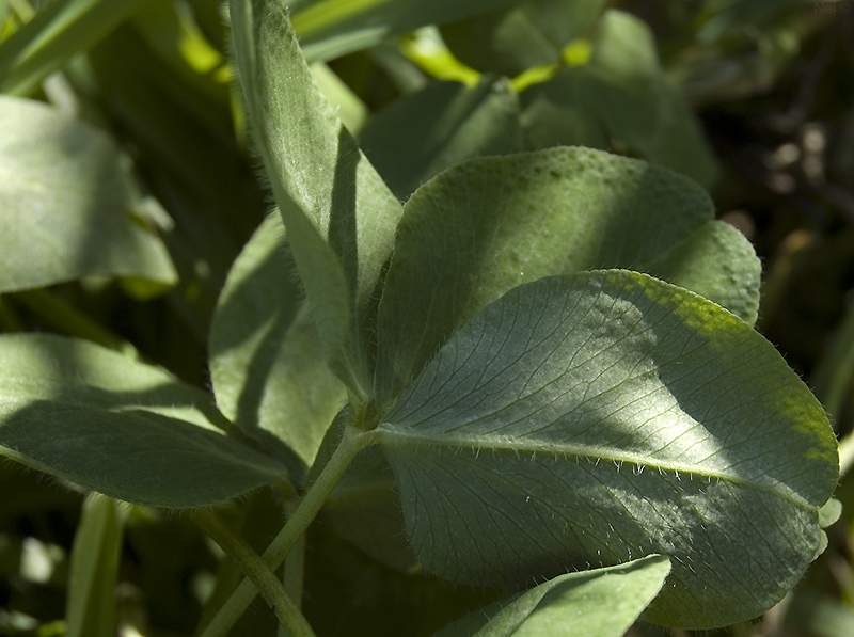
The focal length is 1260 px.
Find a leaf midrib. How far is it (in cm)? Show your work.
Position in the image: (578, 451)
Opposite edges: (376, 429), (818, 509)
Span in the image = sqrt((818 - 376)^2 + (509 - 429)^2) = 449 px
Actual span: about 2.7 cm
Distance from the camera = focal length * actual span / span in the image = 1260 * 2.7 / 449 = 7.6 cm
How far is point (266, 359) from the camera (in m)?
0.092
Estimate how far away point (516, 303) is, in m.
0.077
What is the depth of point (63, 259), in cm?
9.7
